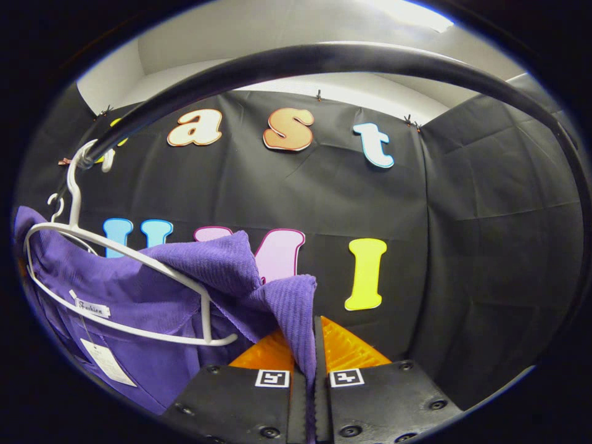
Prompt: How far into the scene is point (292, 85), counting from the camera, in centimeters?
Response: Roughly 88.0cm.

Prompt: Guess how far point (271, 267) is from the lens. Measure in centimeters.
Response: It's about 57.2cm away.

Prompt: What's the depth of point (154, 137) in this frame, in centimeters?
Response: The camera is 58.8cm from point (154, 137).

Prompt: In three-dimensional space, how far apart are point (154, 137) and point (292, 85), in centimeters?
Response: About 80.8cm apart.

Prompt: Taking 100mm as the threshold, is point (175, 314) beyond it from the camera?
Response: yes

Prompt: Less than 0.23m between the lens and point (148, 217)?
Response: no

